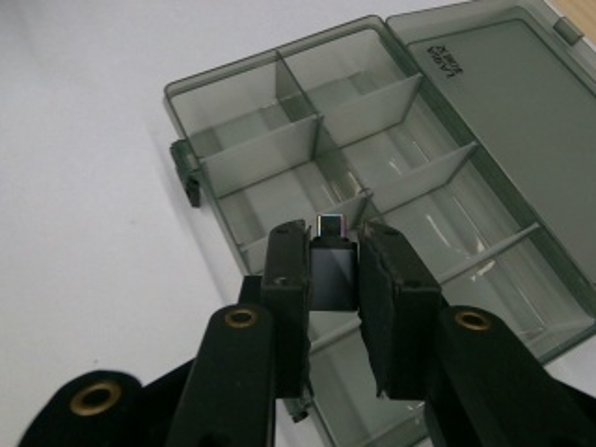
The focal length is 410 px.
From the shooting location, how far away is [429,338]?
2.74 inches

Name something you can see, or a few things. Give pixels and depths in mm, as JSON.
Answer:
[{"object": "thin dividers", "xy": [418, 183], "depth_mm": 210}]

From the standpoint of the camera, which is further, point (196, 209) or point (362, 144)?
point (362, 144)

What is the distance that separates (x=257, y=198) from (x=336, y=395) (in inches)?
4.35

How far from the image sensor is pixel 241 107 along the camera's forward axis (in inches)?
9.51

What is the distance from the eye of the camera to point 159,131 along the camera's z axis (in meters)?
0.245

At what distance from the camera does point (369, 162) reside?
242 millimetres

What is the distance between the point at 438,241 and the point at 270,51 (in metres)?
0.138

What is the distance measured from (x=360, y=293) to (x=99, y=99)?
234mm

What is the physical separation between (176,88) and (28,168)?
4.14 inches

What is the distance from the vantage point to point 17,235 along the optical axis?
21.7 centimetres

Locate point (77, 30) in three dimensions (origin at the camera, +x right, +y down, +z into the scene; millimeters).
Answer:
(-152, -133, 274)

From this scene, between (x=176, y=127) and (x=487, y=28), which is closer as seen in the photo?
(x=176, y=127)

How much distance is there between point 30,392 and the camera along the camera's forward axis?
0.187 metres

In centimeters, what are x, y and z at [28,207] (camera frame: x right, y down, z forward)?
(-15.1, -0.9, 22.3)

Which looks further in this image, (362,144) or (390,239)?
(362,144)

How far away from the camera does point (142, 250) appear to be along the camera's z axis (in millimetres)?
216

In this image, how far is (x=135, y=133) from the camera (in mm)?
244
